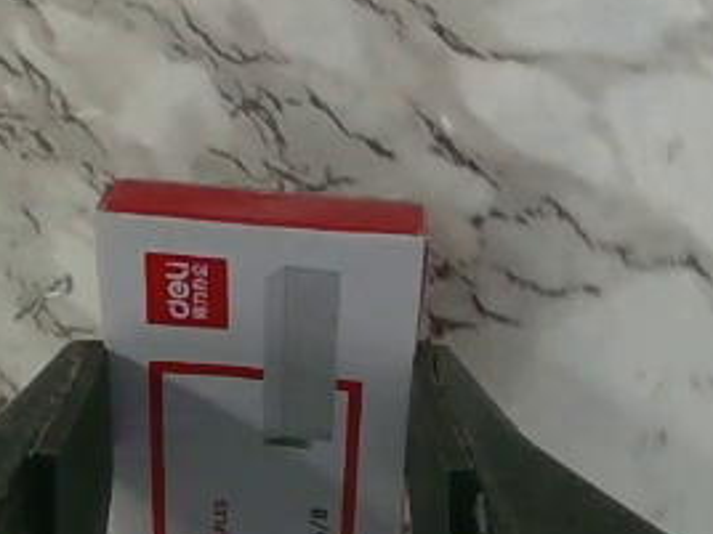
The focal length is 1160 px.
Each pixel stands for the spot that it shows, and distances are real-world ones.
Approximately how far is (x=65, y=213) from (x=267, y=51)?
0.043m

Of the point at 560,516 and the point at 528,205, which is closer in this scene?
the point at 560,516

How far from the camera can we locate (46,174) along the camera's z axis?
0.612ft

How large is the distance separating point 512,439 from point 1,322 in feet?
0.371

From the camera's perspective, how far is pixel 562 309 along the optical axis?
7.17 inches

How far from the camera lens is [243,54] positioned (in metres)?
0.179

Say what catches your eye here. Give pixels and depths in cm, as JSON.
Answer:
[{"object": "small red-and-white staple box", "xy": [259, 426], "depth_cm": 14.5}]

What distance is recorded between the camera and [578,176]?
177 millimetres

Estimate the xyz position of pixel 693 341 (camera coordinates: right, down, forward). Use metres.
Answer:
(0.052, 0.011, 0.181)

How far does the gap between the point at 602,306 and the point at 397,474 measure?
5.2cm

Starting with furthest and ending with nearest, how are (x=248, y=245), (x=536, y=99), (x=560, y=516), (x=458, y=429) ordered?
1. (x=536, y=99)
2. (x=248, y=245)
3. (x=458, y=429)
4. (x=560, y=516)

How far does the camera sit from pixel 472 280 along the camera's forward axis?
183mm

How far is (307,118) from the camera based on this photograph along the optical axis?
180 millimetres

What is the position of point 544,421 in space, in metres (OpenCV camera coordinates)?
(0.030, 0.024, 0.186)

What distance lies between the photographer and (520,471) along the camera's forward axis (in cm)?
9.9

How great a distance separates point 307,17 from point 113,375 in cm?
6.7

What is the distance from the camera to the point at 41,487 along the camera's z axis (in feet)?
0.320

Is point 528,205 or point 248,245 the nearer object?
point 248,245
